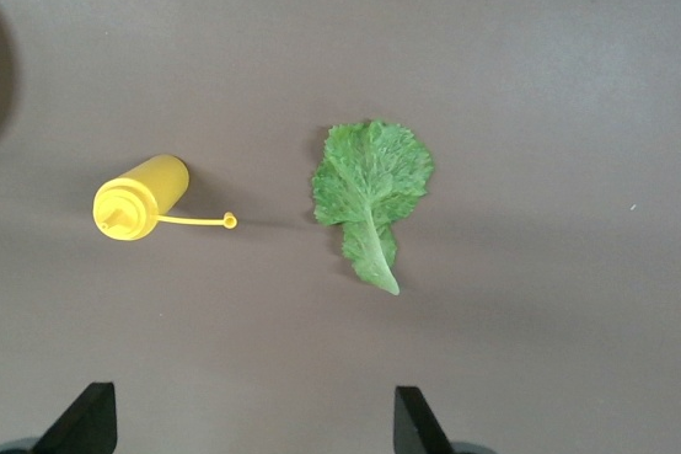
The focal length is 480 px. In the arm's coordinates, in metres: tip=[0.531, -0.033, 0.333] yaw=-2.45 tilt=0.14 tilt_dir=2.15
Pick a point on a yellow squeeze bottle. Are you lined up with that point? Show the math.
Yellow squeeze bottle: at (133, 202)
Going straight down, the gripper lands at: (282, 199)
Gap right in the picture: about -0.102 m
Gap up in the picture: about 0.030 m
Picture right, in the arm's axes = (cos(yaw), sin(yaw)) = (cos(-2.45), sin(-2.45)) = (-0.770, -0.638)
Picture up, in the arm's axes = (-sin(yaw), cos(yaw)) = (0.638, -0.770)
Move = gap right * picture right + gap up * picture up = -0.102 * (-0.770, -0.638) + 0.030 * (0.638, -0.770) = (0.098, 0.042) m
Goal = tip + move = (0.531, -0.033) + (0.098, 0.042) = (0.629, 0.009) m
Length of the move = sqrt(0.098^2 + 0.042^2) = 0.107 m
Lined up (within 0.02 m)? 0.107 >= 0.02, so no
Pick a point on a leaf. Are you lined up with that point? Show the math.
Leaf: at (374, 172)
Going straight down, the gripper lands at: (282, 199)
Gap right in the picture: about 0.090 m
Gap up in the picture: about 0.029 m
Picture right, in the arm's axes = (cos(yaw), sin(yaw)) = (cos(-2.45), sin(-2.45)) = (-0.770, -0.638)
Picture up, in the arm's axes = (-sin(yaw), cos(yaw)) = (0.638, -0.770)
Move = gap right * picture right + gap up * picture up = 0.090 * (-0.770, -0.638) + 0.029 * (0.638, -0.770) = (-0.051, -0.080) m
Goal = tip + move = (0.531, -0.033) + (-0.051, -0.080) = (0.480, -0.113) m
Length of the move = sqrt((-0.051)^2 + (-0.080)^2) = 0.095 m
Lined up (within 0.02 m)? 0.095 >= 0.02, so no
